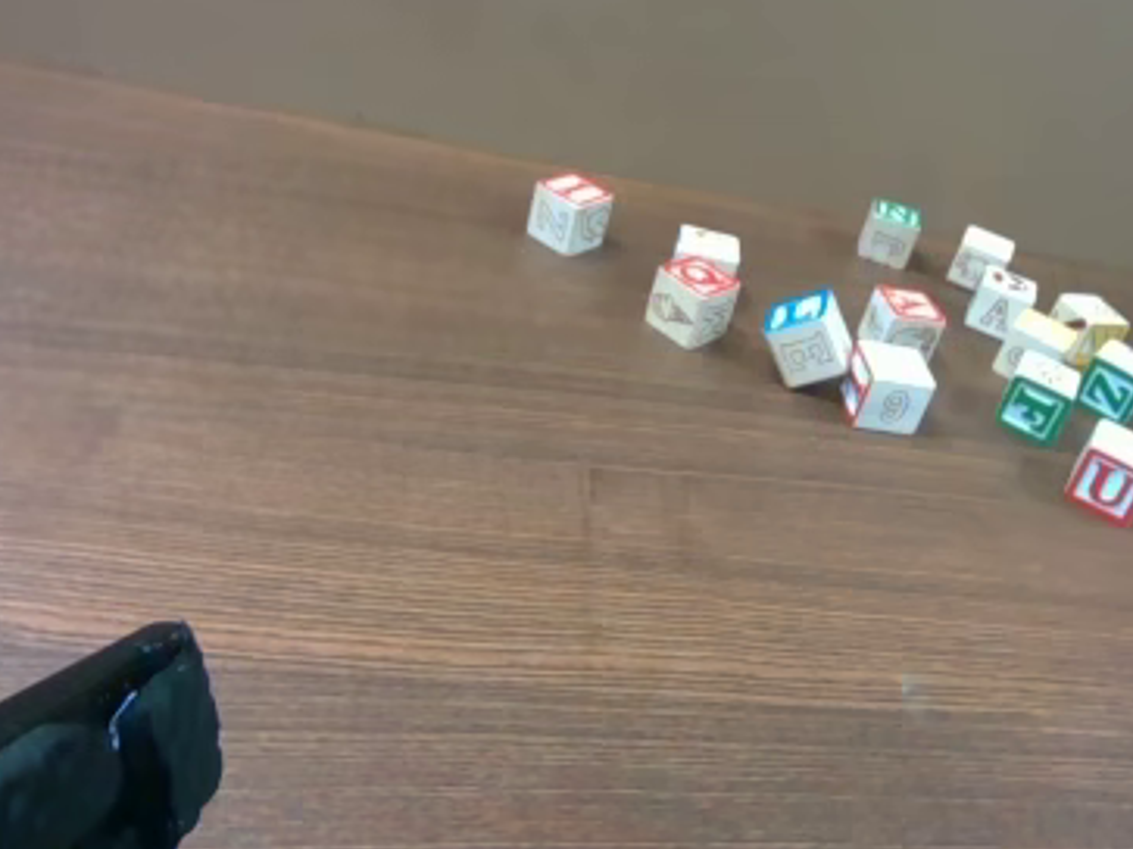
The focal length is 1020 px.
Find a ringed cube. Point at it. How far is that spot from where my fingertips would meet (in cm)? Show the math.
Where the fingertips would meet: pixel (694, 677), depth ≈ 9.5 cm
Ringed cube: pixel (691, 301), depth ≈ 47.0 cm
Ahead = object depth − fingertip depth = 47.0 − 9.5 = 37.5 cm
Right of the fingertips ≈ -0.5 cm
Down from the fingertips ≈ -4.2 cm
Total distance = √(ahead² + right² + down²) = √(37.5² + (-0.5)² + (-4.2)²) = 37.7 cm
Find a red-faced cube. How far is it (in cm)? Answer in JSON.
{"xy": [1115, 472], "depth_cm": 44.2}
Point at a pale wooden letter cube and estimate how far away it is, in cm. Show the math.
Position in the image: (884, 388)
Opposite edges: (844, 380), (929, 397)
Apparent size = √((929 − 844)² + (397 − 380)²) = 87 px
Real size ≈ 3.9 cm
Depth = focal length × real size ÷ apparent size = 1020 × 3.9 ÷ 87 = 45.7 cm
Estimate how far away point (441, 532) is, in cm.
33.8
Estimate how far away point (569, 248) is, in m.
0.52
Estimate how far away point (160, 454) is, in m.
0.33
